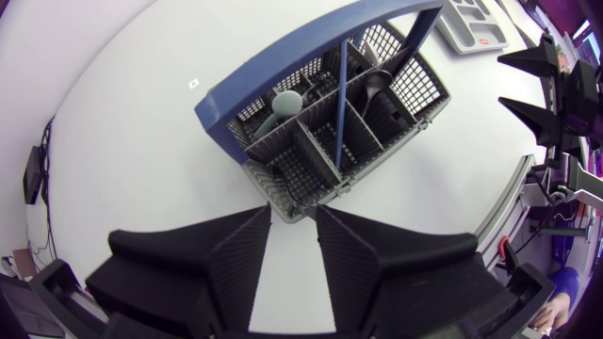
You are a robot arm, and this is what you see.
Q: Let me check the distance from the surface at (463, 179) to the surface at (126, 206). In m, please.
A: 0.606
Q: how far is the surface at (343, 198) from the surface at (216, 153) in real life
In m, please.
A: 0.197
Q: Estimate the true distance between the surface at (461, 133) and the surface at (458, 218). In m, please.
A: 0.149
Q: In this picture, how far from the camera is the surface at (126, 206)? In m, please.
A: 0.303
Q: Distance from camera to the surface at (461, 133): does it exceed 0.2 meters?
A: Yes.
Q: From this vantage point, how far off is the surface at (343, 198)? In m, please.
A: 0.288
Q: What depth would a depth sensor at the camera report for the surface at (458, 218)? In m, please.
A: 0.269
